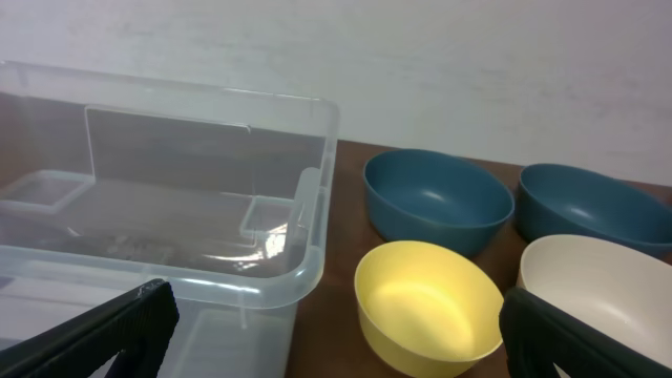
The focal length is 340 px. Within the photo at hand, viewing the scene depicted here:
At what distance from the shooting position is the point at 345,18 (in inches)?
20.53

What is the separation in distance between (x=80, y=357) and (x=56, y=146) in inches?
17.98

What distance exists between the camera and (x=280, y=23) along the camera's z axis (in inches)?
20.83

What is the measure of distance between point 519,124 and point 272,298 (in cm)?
56.9

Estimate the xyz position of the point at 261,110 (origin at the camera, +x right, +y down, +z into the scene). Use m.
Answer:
(-0.077, -0.083, 0.369)

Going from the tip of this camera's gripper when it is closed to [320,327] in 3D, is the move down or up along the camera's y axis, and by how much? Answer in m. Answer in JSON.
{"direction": "down", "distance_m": 0.083}

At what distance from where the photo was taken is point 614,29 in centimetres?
49.6

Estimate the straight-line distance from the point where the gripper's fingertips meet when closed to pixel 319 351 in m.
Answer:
0.197

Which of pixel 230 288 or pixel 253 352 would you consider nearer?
pixel 230 288

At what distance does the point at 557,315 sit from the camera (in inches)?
2.80

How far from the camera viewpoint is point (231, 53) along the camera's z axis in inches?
21.88

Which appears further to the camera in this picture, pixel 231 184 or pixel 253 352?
pixel 231 184

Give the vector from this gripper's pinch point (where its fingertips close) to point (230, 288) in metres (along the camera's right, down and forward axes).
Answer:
(-0.046, 0.010, 0.058)

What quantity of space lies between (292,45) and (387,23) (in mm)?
153

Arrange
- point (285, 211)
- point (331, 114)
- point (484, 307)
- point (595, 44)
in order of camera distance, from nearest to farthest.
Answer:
point (484, 307)
point (331, 114)
point (285, 211)
point (595, 44)

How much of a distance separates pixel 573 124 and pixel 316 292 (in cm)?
53.2

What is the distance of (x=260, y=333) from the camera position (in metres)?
0.271

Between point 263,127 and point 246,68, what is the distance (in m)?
0.242

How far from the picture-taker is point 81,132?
39.9cm

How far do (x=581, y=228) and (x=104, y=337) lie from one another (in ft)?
1.314

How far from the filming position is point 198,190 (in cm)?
42.4

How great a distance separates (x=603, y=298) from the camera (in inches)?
12.81

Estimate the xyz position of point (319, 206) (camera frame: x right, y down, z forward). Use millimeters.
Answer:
(-8, 11, 202)

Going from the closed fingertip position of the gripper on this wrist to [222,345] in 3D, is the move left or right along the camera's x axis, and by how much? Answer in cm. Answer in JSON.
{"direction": "left", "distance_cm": 8.5}

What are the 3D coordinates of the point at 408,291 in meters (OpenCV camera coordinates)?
(0.073, 0.100, 0.327)

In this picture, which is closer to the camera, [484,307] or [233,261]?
[484,307]

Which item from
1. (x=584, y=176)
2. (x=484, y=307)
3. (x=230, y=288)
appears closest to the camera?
(x=230, y=288)
